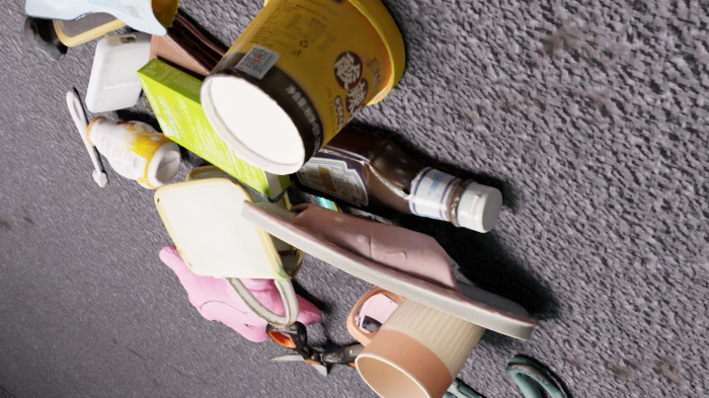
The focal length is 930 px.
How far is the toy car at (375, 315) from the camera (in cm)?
97.7
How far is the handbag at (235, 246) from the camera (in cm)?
97.5
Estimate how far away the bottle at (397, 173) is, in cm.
77.0
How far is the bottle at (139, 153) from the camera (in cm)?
101.6
